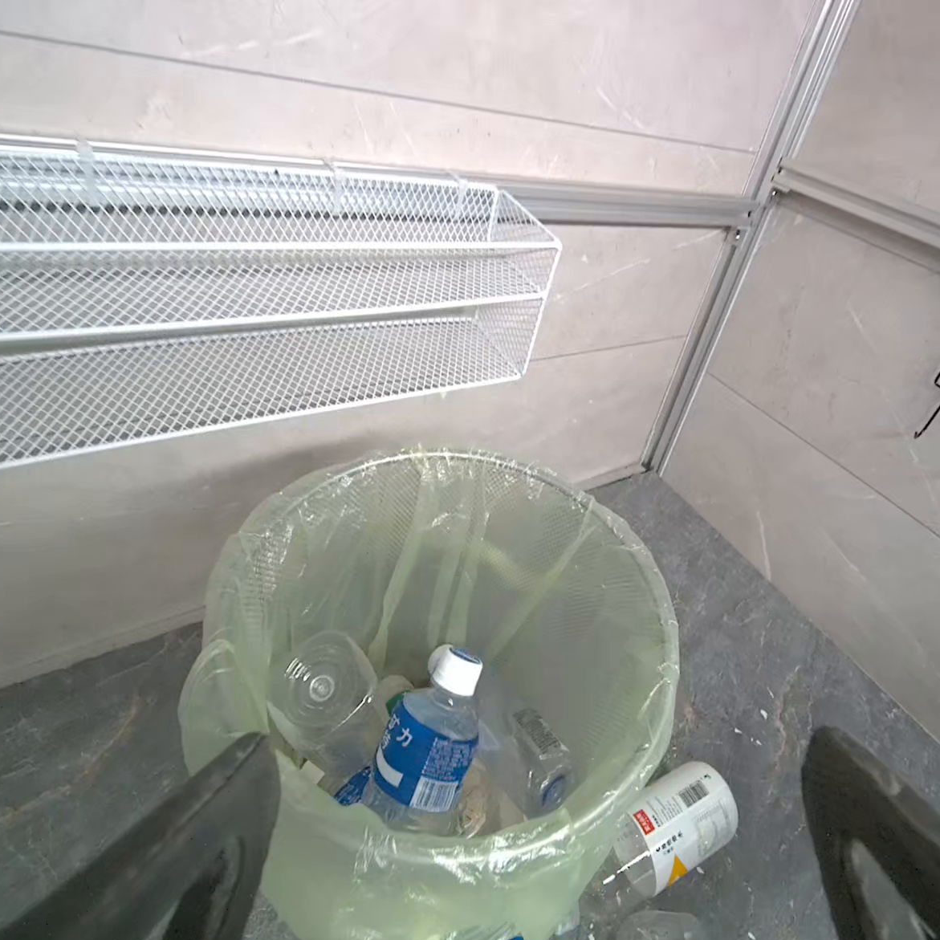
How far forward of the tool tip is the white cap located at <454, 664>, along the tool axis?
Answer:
Close to 22.1 cm.
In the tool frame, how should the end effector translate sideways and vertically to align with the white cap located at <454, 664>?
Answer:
It's 6.2 cm left and 20.6 cm down in the gripper's frame.
